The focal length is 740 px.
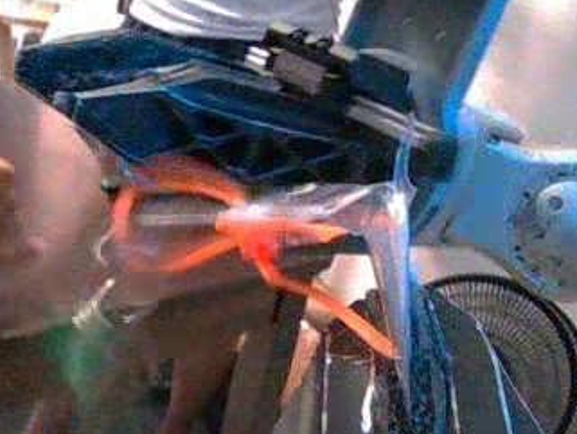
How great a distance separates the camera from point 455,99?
19.7 cm

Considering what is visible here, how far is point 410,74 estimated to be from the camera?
7.92 inches

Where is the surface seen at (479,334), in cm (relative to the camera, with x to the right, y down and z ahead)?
(2.4, 1.4, 9.0)

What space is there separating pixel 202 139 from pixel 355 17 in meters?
0.098

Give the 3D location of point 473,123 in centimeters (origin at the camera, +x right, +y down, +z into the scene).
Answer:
(5.8, -2.9, 22.6)

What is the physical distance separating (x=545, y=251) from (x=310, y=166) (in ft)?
0.385

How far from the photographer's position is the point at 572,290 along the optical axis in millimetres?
259

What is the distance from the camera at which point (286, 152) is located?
6.63 inches

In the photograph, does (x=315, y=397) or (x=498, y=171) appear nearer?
(x=315, y=397)

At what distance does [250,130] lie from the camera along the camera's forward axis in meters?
0.159

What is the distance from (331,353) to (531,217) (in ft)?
0.585

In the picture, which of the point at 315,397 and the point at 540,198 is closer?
the point at 315,397

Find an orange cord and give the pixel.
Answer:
(220, 240)

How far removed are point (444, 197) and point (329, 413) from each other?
0.528ft

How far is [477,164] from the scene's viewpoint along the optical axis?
0.236 m

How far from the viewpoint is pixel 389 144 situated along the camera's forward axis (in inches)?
7.21

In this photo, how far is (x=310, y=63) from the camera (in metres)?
0.184
